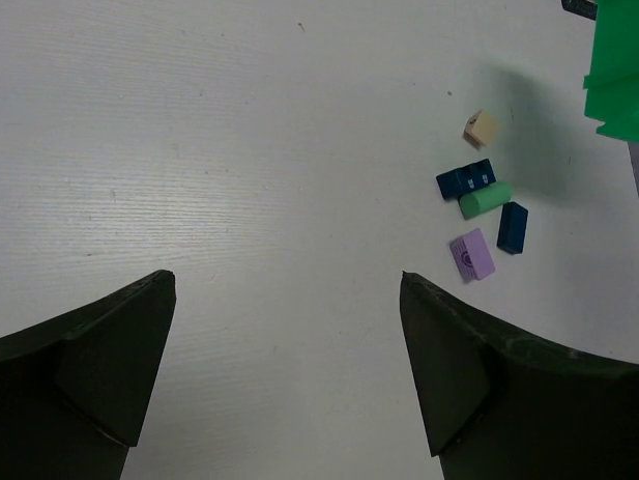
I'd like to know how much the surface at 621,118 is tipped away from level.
About 86 deg.
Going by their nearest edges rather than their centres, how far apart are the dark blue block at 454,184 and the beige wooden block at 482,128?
About 1.2 inches.
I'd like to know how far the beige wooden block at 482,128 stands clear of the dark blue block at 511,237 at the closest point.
About 3.1 inches.
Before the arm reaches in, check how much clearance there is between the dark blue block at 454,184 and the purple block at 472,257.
About 1.6 inches.
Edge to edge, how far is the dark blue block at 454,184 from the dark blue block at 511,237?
About 2.0 inches.
